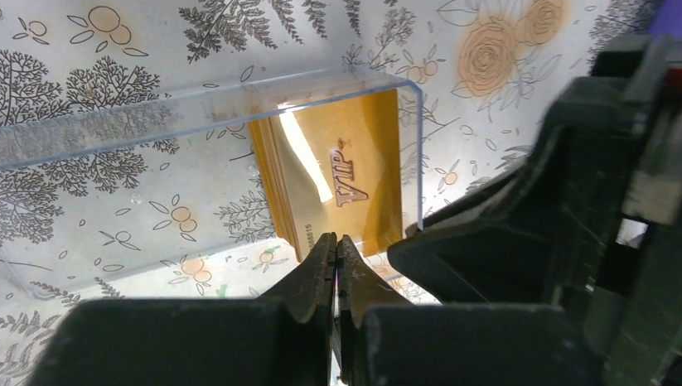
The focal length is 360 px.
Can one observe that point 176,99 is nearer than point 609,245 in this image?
No

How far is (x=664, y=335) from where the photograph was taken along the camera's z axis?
7.7cm

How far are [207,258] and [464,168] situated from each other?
175mm

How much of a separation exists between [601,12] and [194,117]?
25.1 centimetres

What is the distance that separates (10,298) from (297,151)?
6.85 inches

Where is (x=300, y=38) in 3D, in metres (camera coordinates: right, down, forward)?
(-0.020, -0.075, 0.174)

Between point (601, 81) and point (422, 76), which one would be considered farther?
point (422, 76)

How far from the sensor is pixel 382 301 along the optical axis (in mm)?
81

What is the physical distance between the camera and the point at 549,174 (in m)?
0.086

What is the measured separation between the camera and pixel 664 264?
0.228ft

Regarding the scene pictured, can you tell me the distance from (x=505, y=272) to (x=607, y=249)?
4.2cm

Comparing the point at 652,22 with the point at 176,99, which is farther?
the point at 652,22

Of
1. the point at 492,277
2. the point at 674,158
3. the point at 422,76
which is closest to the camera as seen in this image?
the point at 674,158

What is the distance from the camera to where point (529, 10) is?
20.5cm

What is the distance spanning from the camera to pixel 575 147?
0.245ft

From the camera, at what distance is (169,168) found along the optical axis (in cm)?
18.0

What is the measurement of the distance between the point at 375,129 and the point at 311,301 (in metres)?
0.095

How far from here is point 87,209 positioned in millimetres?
176

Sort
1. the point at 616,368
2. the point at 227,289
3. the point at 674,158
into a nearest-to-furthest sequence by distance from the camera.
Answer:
the point at 674,158
the point at 616,368
the point at 227,289

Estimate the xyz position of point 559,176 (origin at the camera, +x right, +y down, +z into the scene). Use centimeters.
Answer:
(5.3, -0.4, 8.6)

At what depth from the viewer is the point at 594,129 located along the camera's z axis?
0.231ft

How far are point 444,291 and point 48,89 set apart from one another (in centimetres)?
19.1

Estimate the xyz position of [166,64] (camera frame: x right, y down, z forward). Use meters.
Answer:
(-0.079, -0.058, 0.160)
